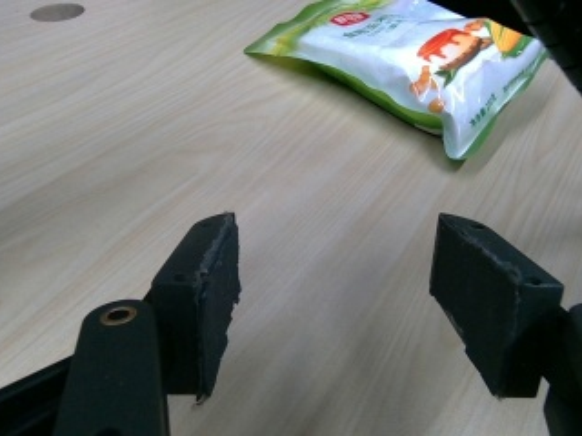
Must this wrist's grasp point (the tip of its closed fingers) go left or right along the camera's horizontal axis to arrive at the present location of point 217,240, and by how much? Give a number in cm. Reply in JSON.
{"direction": "left", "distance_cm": 2.9}

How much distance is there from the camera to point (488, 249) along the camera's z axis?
0.267 feet

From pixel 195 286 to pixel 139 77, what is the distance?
28.7 centimetres

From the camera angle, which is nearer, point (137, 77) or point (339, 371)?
point (339, 371)

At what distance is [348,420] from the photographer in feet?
0.47

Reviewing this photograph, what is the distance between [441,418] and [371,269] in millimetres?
69

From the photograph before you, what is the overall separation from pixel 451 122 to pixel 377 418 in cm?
17.6

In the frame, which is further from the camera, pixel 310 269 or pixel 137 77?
pixel 137 77

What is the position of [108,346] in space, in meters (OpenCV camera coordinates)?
(-0.028, 0.020, 0.062)

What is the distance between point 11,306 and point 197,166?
0.12 metres

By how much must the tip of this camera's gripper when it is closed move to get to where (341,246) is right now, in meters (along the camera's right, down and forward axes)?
(0.013, 0.007, 0.087)

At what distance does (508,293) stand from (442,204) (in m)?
0.16

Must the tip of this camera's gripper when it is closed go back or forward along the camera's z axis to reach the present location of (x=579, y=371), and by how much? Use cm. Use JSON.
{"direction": "back", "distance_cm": 5.4}

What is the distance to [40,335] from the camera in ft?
0.55

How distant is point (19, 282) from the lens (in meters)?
0.18

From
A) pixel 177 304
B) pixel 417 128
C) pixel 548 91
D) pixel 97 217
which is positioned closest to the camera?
pixel 177 304

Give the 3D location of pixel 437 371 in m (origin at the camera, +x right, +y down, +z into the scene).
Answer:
(0.059, 0.062, 0.157)

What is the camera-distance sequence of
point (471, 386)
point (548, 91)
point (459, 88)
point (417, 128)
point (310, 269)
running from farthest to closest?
point (548, 91) → point (417, 128) → point (459, 88) → point (310, 269) → point (471, 386)

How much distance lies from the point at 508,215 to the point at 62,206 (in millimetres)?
244

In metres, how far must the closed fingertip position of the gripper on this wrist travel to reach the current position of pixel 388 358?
0.07

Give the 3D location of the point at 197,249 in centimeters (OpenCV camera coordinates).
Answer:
(-2.0, 0.7, 8.4)

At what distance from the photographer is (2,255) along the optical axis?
195 mm

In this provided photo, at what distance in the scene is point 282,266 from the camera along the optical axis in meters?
0.19

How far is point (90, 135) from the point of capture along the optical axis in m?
0.26

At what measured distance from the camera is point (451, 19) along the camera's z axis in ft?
0.95

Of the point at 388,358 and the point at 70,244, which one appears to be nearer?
the point at 388,358

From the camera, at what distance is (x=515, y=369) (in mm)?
74
